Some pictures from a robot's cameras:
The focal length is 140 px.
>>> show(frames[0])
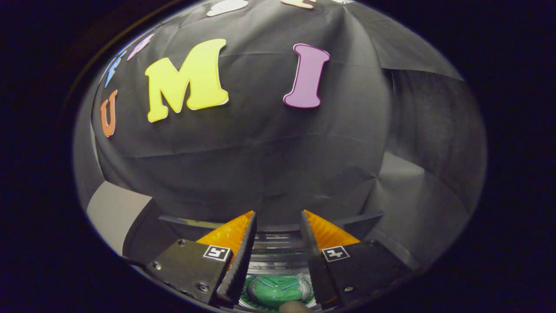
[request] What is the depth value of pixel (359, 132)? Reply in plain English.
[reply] The camera sees pixel (359, 132) at a depth of 0.453 m.
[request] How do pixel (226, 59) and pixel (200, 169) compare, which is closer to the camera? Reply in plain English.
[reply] Measured from the camera, the closer of pixel (226, 59) and pixel (200, 169) is pixel (226, 59).
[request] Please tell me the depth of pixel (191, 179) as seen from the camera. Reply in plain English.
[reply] From the viewpoint of this photo, pixel (191, 179) is 0.530 m away.
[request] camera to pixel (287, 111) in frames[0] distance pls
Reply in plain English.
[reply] The distance between the lens and pixel (287, 111) in frames[0] is 0.461 m.
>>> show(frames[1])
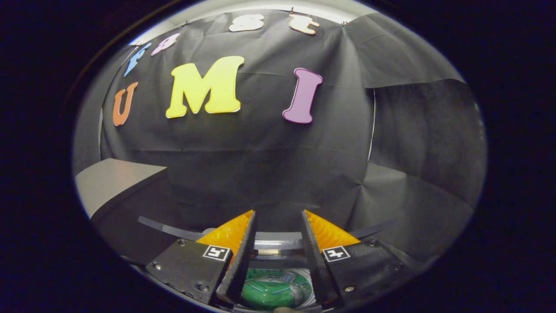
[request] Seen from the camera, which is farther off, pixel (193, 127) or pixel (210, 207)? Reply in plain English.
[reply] Checking pixel (193, 127) against pixel (210, 207), the farther from the camera turns out to be pixel (210, 207).
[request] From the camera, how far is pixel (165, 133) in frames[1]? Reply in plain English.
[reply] Measured from the camera, pixel (165, 133) in frames[1] is 0.480 m away.
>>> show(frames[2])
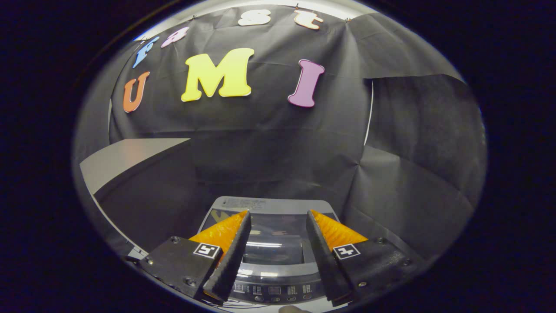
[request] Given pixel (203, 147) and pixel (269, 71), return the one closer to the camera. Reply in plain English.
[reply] In the depth comparison of pixel (203, 147) and pixel (269, 71), the closer one is pixel (269, 71).
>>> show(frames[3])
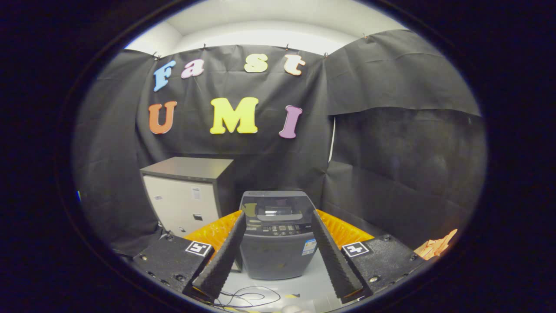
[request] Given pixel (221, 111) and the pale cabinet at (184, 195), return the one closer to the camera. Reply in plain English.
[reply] Pixel (221, 111) and the pale cabinet at (184, 195) differ in depth, and the closer of them is the pale cabinet at (184, 195).
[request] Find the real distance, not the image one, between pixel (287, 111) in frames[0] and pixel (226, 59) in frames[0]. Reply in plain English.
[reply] As the crow flies, pixel (287, 111) in frames[0] to pixel (226, 59) in frames[0] is 0.311 m.
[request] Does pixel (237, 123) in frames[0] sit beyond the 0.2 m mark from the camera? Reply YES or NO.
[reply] YES
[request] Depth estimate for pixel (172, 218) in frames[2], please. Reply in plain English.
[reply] Pixel (172, 218) in frames[2] appears at a camera distance of 0.214 m.
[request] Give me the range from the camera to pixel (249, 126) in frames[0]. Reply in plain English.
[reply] The distance from the camera to pixel (249, 126) in frames[0] is 0.465 m.
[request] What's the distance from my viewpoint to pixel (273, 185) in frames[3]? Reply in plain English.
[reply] The z-distance from the camera to pixel (273, 185) in frames[3] is 1.164 m.
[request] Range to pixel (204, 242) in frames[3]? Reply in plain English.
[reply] Seen from the camera, pixel (204, 242) in frames[3] lies at a depth of 0.075 m.
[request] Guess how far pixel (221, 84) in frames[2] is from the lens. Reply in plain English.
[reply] From where the picture was taken, pixel (221, 84) in frames[2] is about 0.521 m away.
